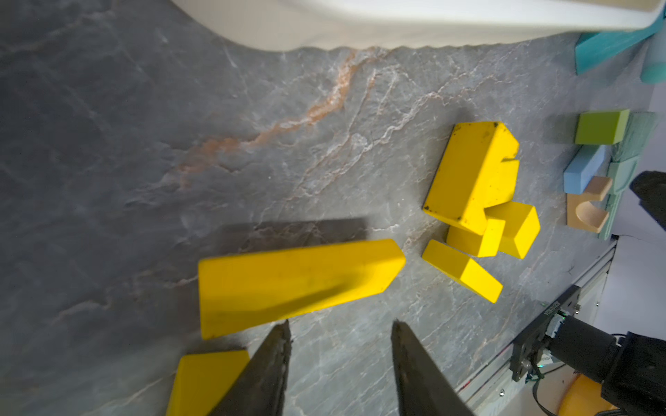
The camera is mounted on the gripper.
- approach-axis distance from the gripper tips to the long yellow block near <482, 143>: 7.4cm
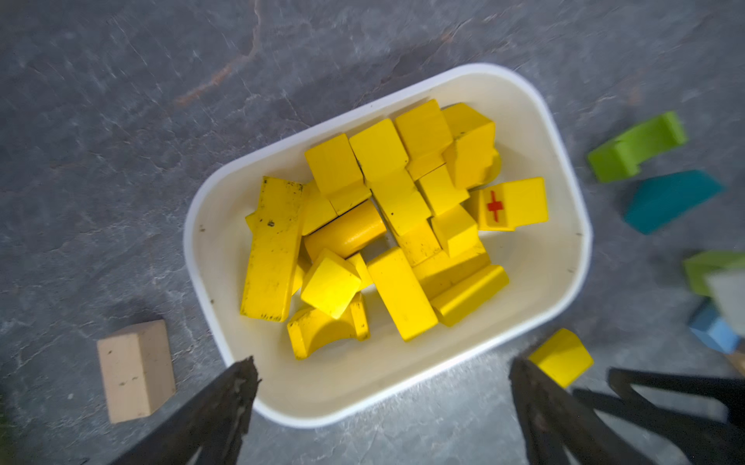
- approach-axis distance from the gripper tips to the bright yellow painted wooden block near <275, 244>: 9.3cm
